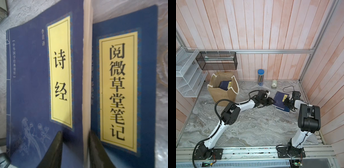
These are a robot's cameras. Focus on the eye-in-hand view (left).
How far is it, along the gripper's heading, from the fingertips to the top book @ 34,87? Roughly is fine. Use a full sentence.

Measured along the approach axis, the fingertips are short of the top book @ 34,87 by 4 cm.

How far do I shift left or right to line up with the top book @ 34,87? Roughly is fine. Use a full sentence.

Laterally, the top book @ 34,87 lies away from the gripper tips by 5 cm to the left.

